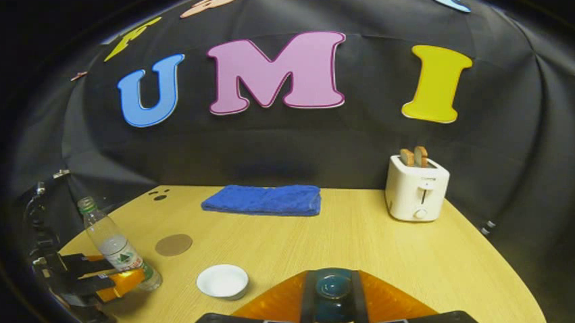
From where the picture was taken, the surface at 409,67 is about 0.417 m away.
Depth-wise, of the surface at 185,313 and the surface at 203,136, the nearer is the surface at 185,313.
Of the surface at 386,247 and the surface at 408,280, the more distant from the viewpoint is the surface at 386,247.
